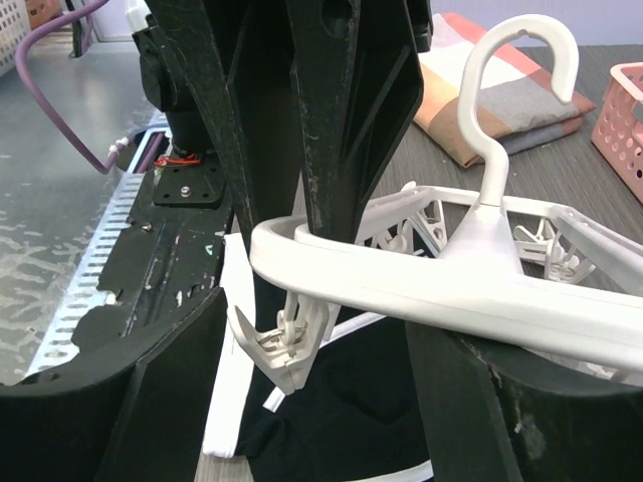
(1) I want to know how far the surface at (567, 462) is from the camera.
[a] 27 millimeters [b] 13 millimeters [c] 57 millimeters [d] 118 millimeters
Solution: c
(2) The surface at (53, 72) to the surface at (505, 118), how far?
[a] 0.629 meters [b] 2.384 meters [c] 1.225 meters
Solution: a
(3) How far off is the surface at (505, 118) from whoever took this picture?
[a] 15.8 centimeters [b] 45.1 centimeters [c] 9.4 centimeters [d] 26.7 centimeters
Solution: b
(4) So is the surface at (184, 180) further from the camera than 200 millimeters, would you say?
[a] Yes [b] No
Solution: a
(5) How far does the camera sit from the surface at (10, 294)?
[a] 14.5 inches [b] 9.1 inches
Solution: a
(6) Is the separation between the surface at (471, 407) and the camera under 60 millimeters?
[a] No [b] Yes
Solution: a
